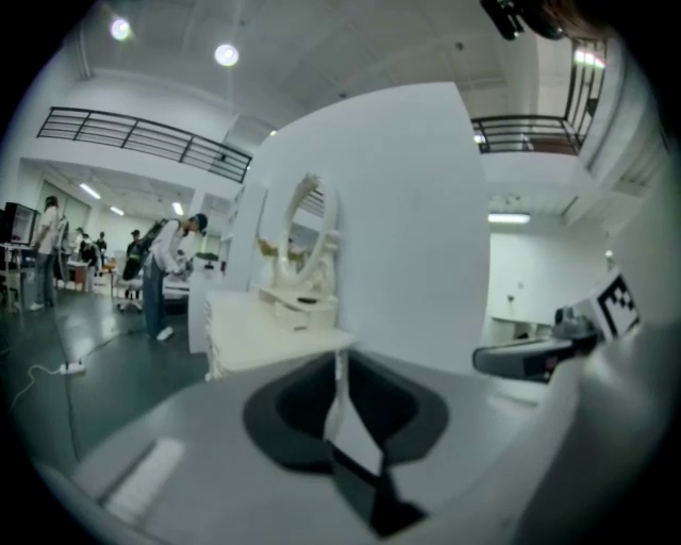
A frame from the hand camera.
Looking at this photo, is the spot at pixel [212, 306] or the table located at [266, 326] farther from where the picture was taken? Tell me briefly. The spot at pixel [212, 306].
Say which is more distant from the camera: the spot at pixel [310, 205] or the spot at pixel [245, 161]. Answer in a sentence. I'd go with the spot at pixel [245, 161].
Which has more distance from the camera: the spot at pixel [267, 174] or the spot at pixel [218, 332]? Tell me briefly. Looks like the spot at pixel [267, 174].
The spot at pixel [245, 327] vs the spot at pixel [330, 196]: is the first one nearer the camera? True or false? true
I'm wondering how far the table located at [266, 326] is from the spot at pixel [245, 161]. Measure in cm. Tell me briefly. Straight line: 470.0cm.
